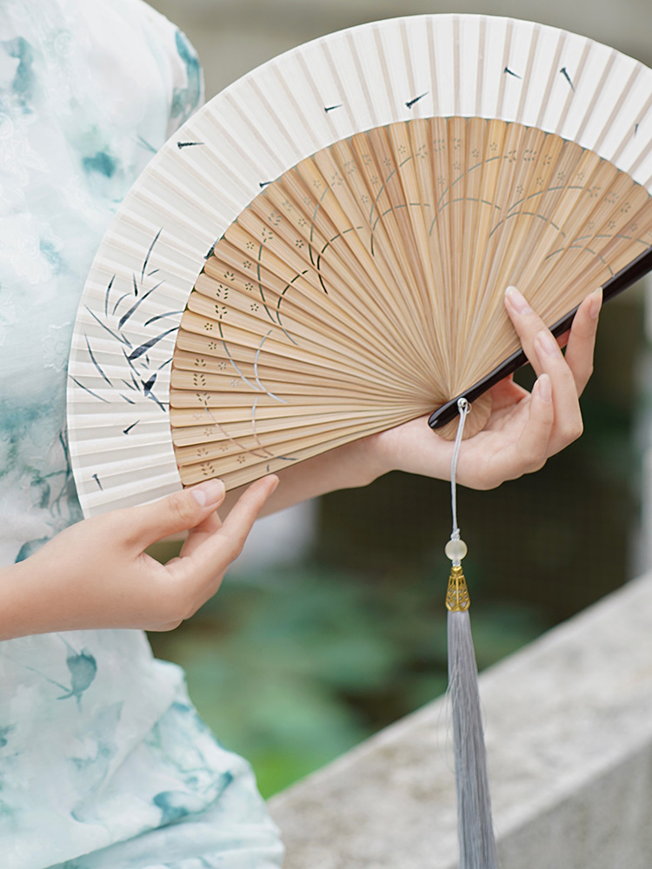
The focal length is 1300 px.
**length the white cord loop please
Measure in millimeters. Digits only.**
84

